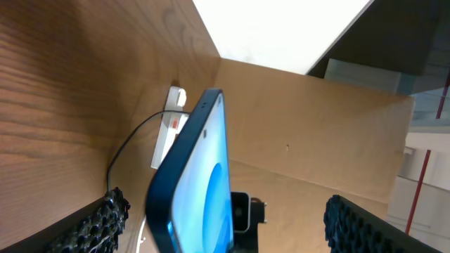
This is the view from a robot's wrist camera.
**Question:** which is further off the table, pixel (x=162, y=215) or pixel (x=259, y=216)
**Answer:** Pixel (x=259, y=216)

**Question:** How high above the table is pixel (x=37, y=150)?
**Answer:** 0.0 inches

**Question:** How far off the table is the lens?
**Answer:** 8.8 inches

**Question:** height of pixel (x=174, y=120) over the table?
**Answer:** 1.5 inches

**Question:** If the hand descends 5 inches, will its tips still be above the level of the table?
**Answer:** Yes

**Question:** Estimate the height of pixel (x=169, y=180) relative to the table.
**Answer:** 8.1 inches

